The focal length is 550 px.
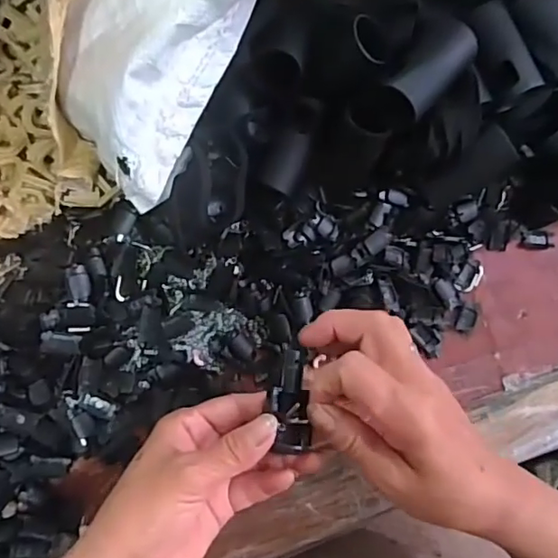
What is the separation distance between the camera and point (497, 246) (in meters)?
0.41

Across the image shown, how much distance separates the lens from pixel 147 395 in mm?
361

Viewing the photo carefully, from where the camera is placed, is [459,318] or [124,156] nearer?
[124,156]

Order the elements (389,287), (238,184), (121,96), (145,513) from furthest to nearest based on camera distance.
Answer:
(389,287) → (238,184) → (121,96) → (145,513)

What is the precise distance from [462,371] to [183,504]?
23.0 centimetres

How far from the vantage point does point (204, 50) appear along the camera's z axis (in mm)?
296

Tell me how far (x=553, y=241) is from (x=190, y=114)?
0.935ft

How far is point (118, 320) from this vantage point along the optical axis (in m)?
0.35

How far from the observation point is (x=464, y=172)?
36.0 centimetres

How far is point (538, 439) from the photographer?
1.239 ft

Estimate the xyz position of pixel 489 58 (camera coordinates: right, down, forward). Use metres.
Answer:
(0.129, -0.135, 0.343)

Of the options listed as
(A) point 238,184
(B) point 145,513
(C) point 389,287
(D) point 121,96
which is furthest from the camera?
(C) point 389,287

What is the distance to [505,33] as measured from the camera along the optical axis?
0.34 metres

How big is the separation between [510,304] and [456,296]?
4.5 centimetres

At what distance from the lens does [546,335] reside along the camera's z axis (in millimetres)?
406

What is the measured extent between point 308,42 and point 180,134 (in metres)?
0.10

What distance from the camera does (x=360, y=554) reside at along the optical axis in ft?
1.21

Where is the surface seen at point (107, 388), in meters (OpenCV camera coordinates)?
(-0.109, 0.070, 0.346)

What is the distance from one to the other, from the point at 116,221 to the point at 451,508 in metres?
0.26

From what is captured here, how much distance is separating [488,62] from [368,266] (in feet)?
0.47

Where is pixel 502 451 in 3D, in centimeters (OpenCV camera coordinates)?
(15.2, 11.8, 37.5)

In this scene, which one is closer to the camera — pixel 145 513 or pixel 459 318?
pixel 145 513

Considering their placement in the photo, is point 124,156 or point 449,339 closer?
point 124,156
